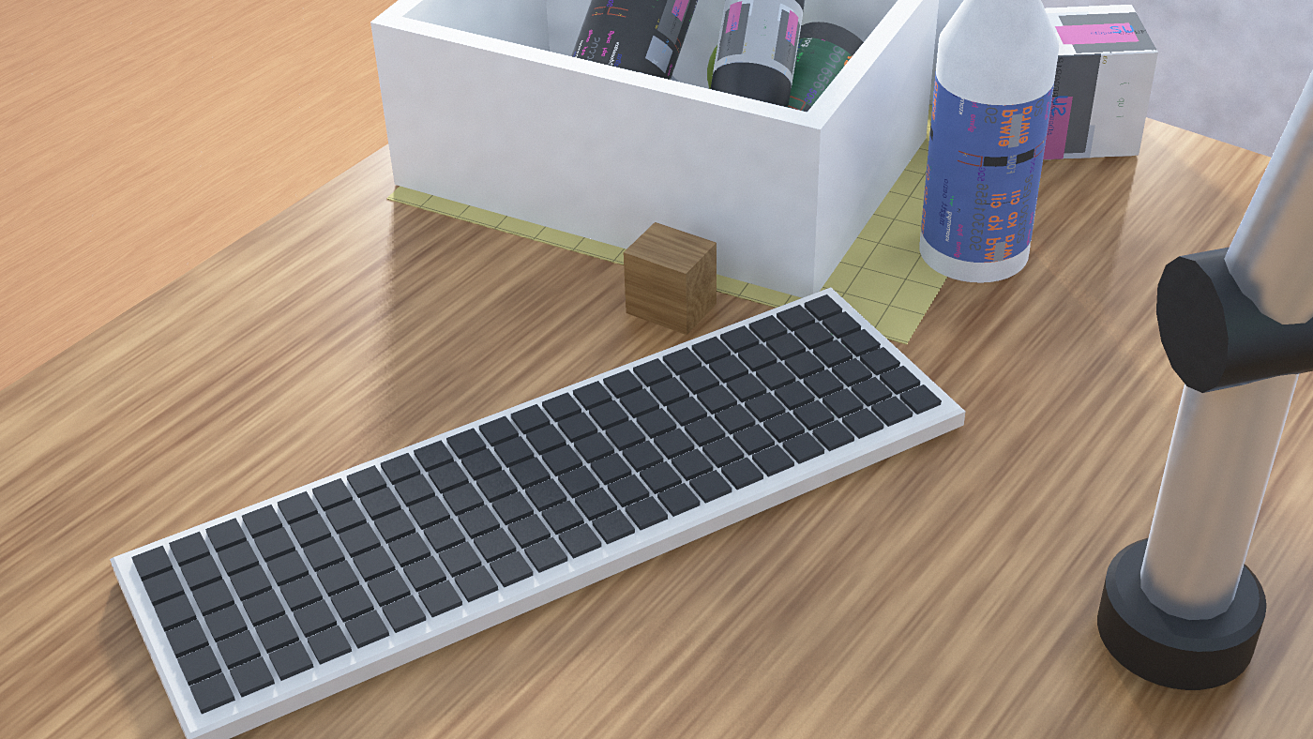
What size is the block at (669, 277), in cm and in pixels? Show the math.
Actual size ~ 5.9 cm
Edges: (624, 262), (716, 293)
Size in the image = sqrt((716 - 624)**2 + (293 - 262)**2) = 97 px
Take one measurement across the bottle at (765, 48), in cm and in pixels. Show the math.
Actual size ~ 4.7 cm
Edges: (719, 41), (797, 54)
Size in the image = sqrt((797 - 719)**2 + (54 - 41)**2) = 79 px
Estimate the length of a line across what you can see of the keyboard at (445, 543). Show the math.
Actual size ~ 43.2 cm
Edges: (150, 655), (916, 366)
Size in the image = sqrt((916 - 150)**2 + (655 - 366)**2) = 819 px
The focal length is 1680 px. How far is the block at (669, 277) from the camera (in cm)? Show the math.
Depth = focal length * actual size / size in the image = 1680 * 5.9 / 97 = 102.2 cm
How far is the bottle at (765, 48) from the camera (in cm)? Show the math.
Depth = focal length * actual size / size in the image = 1680 * 4.7 / 79 = 99.9 cm
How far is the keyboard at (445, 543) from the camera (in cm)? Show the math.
Depth = focal length * actual size / size in the image = 1680 * 43.2 / 819 = 88.6 cm
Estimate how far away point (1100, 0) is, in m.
1.542
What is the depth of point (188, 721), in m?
0.762
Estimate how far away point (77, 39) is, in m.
2.955
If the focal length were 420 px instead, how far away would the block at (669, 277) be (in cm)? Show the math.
Depth = focal length * actual size / size in the image = 420 * 5.9 / 97 = 25.5 cm
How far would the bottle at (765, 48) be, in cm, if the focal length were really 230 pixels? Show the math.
Depth = focal length * actual size / size in the image = 230 * 4.7 / 79 = 13.7 cm
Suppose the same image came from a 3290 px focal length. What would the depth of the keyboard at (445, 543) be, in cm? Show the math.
Depth = focal length * actual size / size in the image = 3290 * 43.2 / 819 = 173.5 cm
